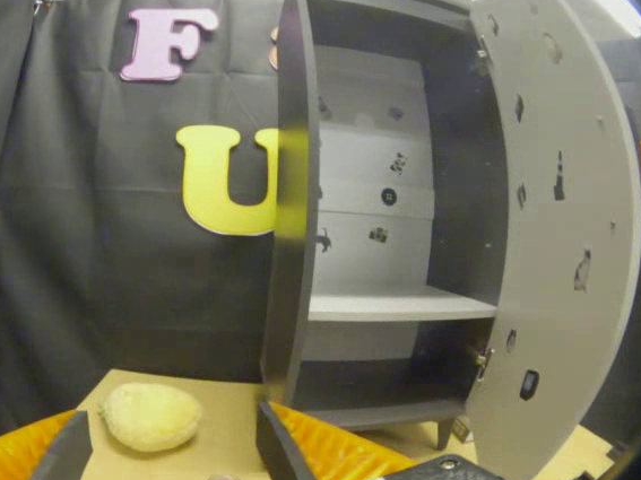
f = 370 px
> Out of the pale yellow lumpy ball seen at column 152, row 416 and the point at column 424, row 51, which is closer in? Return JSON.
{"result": "pale yellow lumpy ball seen at column 152, row 416"}
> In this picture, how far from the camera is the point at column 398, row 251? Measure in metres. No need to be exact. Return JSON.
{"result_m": 0.86}
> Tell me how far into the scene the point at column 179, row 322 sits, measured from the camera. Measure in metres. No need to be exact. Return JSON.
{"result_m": 0.84}
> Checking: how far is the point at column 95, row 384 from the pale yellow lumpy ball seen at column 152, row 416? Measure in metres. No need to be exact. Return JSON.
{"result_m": 0.43}
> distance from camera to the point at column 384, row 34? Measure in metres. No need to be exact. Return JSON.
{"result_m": 0.68}
